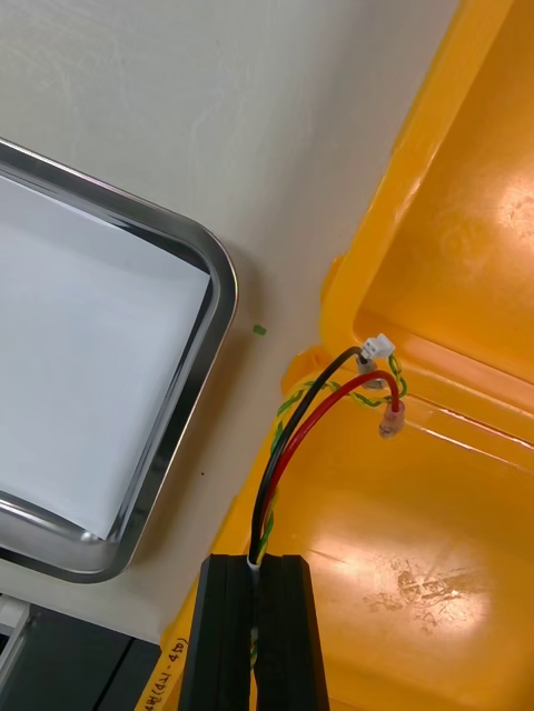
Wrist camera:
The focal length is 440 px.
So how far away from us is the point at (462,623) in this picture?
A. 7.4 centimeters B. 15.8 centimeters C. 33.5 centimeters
C
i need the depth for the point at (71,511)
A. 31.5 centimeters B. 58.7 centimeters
A
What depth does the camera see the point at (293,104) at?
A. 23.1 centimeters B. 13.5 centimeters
A
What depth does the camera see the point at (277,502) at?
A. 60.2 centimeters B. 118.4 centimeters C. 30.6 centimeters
C
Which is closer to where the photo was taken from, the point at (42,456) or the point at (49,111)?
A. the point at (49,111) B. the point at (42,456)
A
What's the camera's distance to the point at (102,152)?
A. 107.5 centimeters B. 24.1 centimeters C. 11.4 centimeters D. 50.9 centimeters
B
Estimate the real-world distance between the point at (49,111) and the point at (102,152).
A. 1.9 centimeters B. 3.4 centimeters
B
